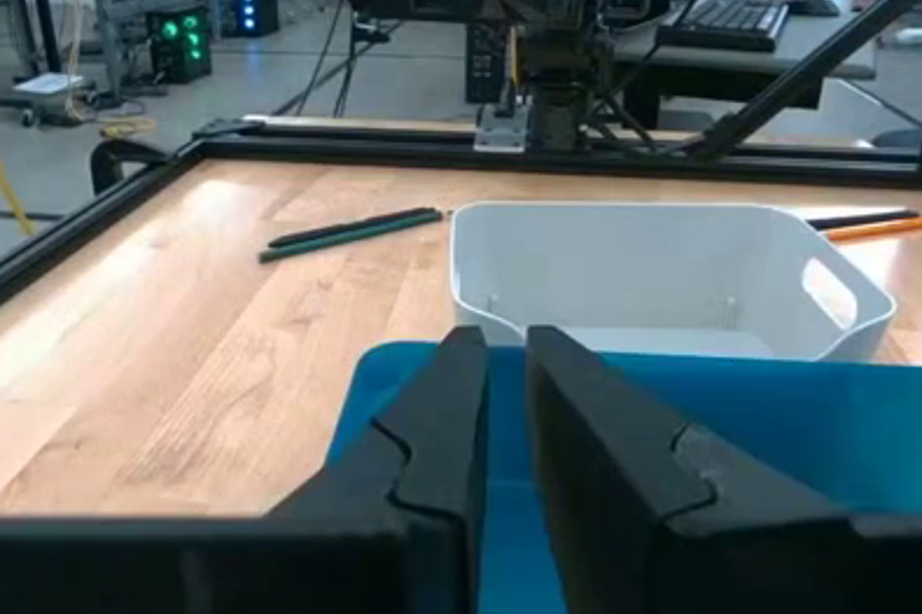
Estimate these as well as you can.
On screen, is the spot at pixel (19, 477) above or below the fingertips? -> below
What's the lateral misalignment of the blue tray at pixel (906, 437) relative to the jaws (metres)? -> 0.185 m right
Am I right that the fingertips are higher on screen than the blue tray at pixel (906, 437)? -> yes
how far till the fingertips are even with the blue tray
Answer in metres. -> 0.171 m
